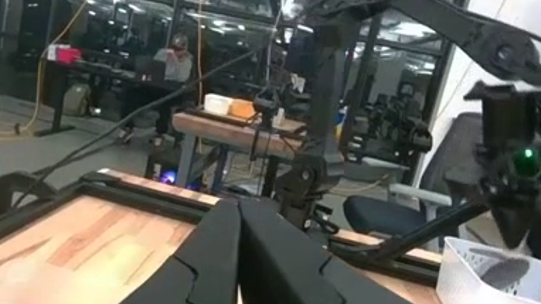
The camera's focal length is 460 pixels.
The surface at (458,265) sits 67 cm from the camera.
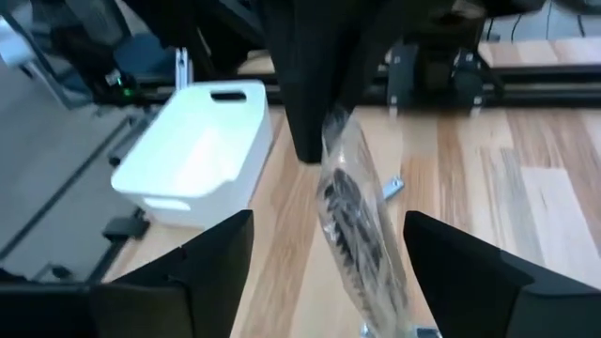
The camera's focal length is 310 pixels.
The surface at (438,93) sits 42 cm from the camera.
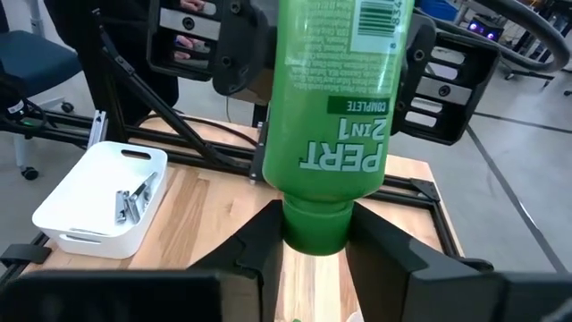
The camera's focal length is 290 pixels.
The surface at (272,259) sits 7 cm from the camera.
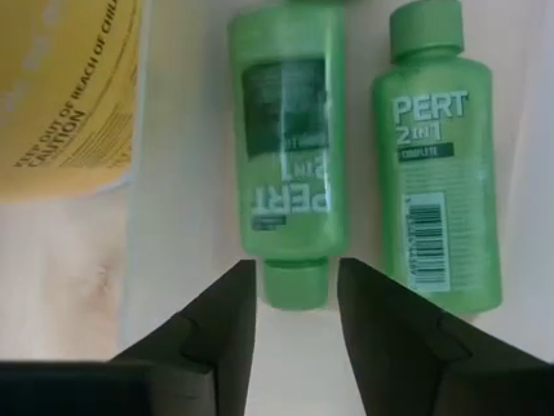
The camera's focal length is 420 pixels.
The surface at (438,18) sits 12 cm from the camera.
